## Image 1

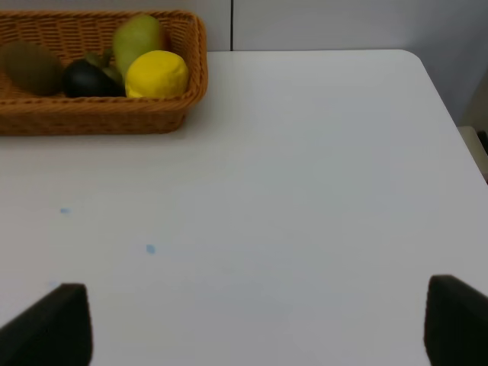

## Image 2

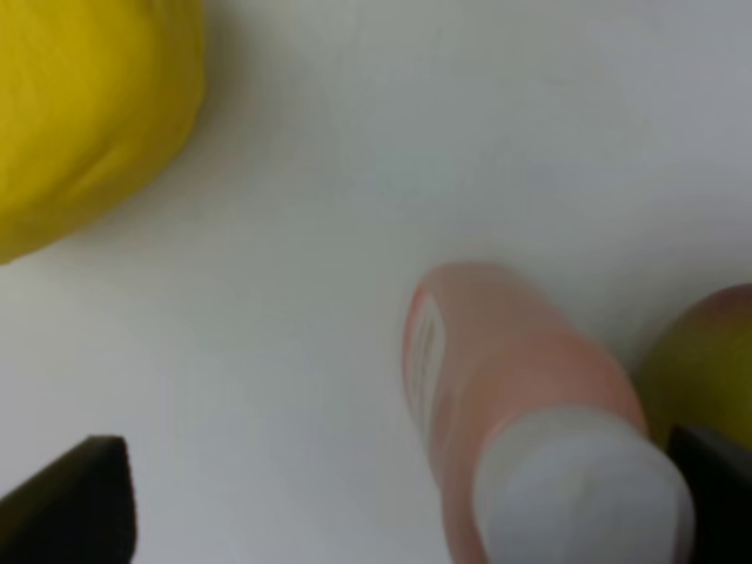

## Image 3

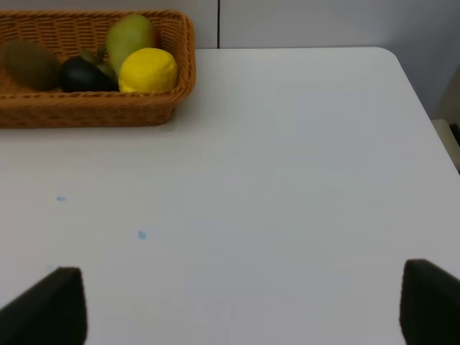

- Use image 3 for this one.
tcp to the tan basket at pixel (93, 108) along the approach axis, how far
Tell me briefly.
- Looks like 14.9 inches.
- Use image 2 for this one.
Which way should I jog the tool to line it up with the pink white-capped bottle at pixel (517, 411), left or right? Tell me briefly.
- Going by the photo, right.
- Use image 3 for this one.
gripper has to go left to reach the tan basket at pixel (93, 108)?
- Yes.
